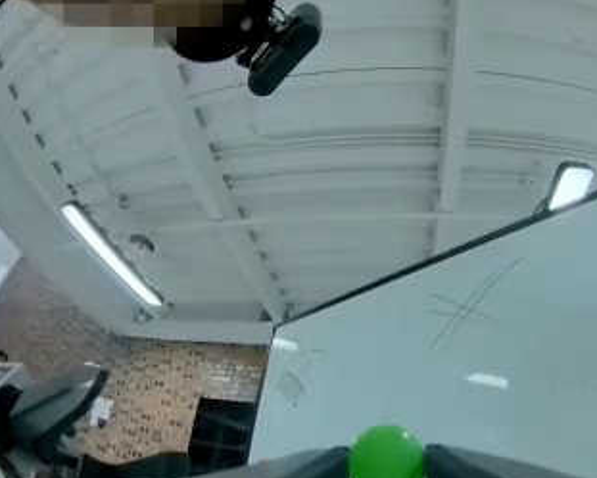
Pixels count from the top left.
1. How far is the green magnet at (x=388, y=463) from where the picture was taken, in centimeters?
8.2cm.
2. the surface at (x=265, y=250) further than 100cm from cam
Yes.
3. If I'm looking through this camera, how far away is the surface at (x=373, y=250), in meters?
2.176m.
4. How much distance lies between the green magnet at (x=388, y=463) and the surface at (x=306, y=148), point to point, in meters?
1.798m.
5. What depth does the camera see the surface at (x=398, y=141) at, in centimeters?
157.8cm.
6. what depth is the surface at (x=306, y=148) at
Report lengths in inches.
69.7in.
